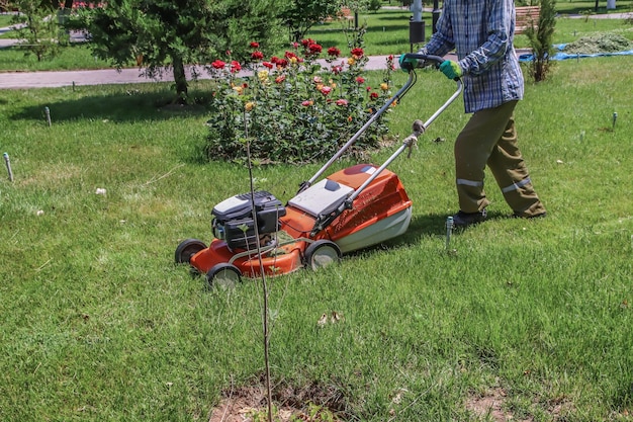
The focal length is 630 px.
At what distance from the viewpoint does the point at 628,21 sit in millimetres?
20891

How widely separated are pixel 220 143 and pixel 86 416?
4351 mm

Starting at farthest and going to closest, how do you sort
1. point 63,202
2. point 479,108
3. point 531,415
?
point 63,202, point 479,108, point 531,415

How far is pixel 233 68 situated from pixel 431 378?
4619 millimetres

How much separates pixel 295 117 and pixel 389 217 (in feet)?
8.74

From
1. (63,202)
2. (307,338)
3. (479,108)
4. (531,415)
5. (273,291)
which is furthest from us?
(63,202)

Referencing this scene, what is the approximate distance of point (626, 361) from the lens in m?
3.02

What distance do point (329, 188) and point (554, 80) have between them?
7687mm

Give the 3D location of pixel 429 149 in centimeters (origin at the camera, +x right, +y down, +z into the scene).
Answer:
(128, -70, 715)

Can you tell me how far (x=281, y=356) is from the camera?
317cm

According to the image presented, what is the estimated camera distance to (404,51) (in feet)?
56.6

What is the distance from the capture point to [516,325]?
3363mm

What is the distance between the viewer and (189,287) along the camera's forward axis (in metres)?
4.05

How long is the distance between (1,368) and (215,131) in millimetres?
4165

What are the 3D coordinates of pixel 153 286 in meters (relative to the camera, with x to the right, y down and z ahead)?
(-1.07, 0.50, 4.12)

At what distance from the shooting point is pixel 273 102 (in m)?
6.84

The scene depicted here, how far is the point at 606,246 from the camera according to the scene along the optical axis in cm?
434

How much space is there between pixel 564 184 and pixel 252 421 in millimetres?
4122

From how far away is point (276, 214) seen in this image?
12.7ft

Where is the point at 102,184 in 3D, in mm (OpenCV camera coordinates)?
(-2151, -264, 6320)

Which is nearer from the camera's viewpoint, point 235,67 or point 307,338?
point 307,338

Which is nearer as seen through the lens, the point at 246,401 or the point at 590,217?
the point at 246,401

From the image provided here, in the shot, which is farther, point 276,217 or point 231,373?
point 276,217
